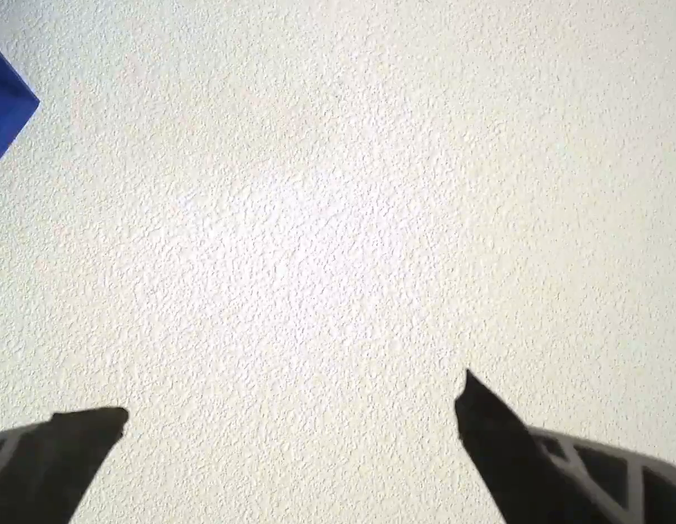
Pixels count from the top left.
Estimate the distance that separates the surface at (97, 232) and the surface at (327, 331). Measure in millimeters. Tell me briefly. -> distance from the surface at (97, 232) to the surface at (327, 331) is roughly 176 mm
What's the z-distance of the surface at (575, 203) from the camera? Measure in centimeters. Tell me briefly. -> Looking through the camera, the surface at (575, 203) is about 43.7 cm away.
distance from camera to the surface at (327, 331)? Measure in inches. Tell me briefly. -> Measured from the camera, the surface at (327, 331) is 15.2 in away.
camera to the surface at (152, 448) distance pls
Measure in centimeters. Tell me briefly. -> In camera coordinates, the surface at (152, 448) has a depth of 35.1 cm.
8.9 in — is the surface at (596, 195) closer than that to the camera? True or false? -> false
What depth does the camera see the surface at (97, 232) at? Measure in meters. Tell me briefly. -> The surface at (97, 232) is at a depth of 0.363 m.
